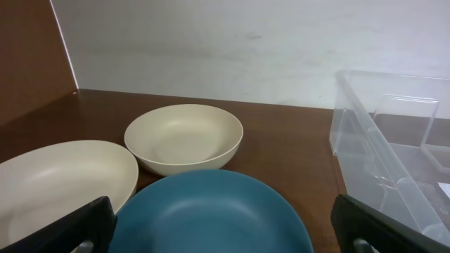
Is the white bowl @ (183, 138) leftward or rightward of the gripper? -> Left
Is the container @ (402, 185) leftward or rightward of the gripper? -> Right
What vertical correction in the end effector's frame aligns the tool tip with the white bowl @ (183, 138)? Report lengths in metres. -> Down 0.15 metres
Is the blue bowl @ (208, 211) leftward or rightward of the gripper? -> Left
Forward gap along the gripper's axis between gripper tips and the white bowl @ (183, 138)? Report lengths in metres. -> 0.33 metres
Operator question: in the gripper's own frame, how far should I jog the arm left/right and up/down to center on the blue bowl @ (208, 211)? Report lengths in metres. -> Left 0.02 metres, down 0.15 metres
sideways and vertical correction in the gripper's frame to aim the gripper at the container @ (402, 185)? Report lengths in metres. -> Right 0.13 metres, down 0.04 metres
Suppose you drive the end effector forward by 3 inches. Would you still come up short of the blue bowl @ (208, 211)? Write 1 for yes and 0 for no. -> 1
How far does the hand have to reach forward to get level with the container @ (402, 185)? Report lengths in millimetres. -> 60 millimetres
